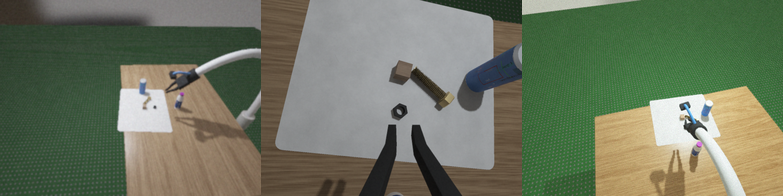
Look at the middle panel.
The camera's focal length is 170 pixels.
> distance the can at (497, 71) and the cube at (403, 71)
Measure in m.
Looks like 0.164m.
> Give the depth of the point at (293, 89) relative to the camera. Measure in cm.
About 32.3cm.
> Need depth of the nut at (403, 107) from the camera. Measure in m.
Roughly 0.340m.
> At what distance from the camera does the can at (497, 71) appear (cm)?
It's about 29.2cm away.
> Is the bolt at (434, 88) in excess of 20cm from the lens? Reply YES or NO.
YES
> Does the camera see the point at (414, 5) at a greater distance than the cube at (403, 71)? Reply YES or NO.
YES
